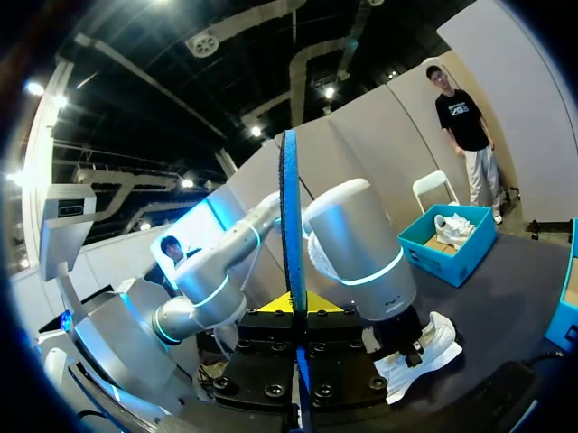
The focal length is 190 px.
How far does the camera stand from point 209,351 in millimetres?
2162

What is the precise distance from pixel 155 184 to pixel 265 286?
4711 millimetres

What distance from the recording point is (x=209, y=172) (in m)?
5.406

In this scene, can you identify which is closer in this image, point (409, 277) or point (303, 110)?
point (409, 277)

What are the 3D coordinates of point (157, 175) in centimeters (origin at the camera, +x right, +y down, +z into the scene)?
(-423.4, -137.1, 430.1)

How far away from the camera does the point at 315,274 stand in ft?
6.140

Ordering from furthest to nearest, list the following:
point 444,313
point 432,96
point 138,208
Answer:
point 138,208 > point 432,96 > point 444,313

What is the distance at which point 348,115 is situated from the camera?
69.99 inches

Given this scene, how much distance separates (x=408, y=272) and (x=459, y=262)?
0.430 m

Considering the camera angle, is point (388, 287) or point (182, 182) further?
point (182, 182)

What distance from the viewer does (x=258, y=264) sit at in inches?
83.15

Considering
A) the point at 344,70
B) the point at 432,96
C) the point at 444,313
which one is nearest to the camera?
the point at 444,313

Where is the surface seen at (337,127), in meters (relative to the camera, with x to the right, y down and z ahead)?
(0.388, -1.022, 1.855)

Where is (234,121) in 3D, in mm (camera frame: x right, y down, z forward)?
(-1927, -2893, 4671)

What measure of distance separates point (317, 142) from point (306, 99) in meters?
3.989

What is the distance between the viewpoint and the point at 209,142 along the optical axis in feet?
15.906

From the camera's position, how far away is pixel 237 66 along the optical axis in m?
2.857

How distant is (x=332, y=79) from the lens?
409.4 centimetres

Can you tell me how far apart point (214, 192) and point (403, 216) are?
2177mm

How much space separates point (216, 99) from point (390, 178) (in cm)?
419.4

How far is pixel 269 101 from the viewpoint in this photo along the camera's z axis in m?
4.572

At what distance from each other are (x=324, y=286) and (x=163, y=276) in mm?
2388

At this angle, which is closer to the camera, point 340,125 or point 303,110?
point 340,125
